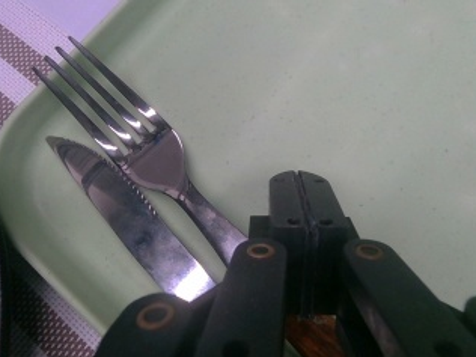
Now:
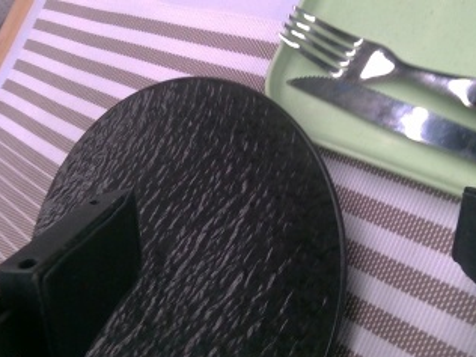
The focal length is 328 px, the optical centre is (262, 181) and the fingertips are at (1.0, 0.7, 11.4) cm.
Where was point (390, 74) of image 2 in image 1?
[173, 187]
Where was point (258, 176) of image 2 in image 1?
out of view
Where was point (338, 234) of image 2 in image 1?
out of view
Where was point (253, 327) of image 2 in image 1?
out of view
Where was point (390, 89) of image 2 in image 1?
[167, 206]
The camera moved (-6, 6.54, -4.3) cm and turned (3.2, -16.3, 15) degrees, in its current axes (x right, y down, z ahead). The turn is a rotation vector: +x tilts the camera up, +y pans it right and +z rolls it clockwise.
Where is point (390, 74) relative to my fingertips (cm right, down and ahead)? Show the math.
Same point in image 1: (173, 187)
Lens distortion: small
With the camera's turn undone = (173, 187) rotated by (-3.2, 16.3, -15) degrees = (274, 215)
Parallax in y = 215 - 74 = 141 px
Pixels from centre = 215 - 181 = 34 px
Depth = (focal length * move down - pixels from centre * move ahead) / parallax = (328 * 6.54 - 34 * (-4.3)) / 141 = (2145.12 - (-146.2)) / 141 = 2291.32 / 141 = 16.3 cm
Right of the camera = (x - centre x) * depth / focal length = (390 - 262) * 16.3 / 328 = 6.4 cm
Down from the camera = (y - centre y) * depth / focal length = (74 - 181) * 16.3 / 328 = -5.3 cm
Offset = (right, down, depth) - fingertips = (6.4, -5.3, 16.3) - (1.0, 0.7, 11.4) = (5.4, -6.0, 4.9) cm
Would the fingertips close on that exact spot? no
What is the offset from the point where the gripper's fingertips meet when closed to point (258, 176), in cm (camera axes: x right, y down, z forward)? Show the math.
Same point in image 1: out of view, so can't triangulate
Depth: about 17.1 cm
Right of the camera = (x - centre x) * depth / focal length = (258 - 262) * 17.1 / 328 = -0.2 cm
Down from the camera = (y - centre y) * depth / focal length = (176 - 181) * 17.1 / 328 = -0.3 cm
Offset = (right, down, depth) - fingertips = (-0.2, -0.3, 17.1) - (1.0, 0.7, 11.4) = (-1.2, -1.0, 5.7) cm
Would the fingertips close on that exact spot? no
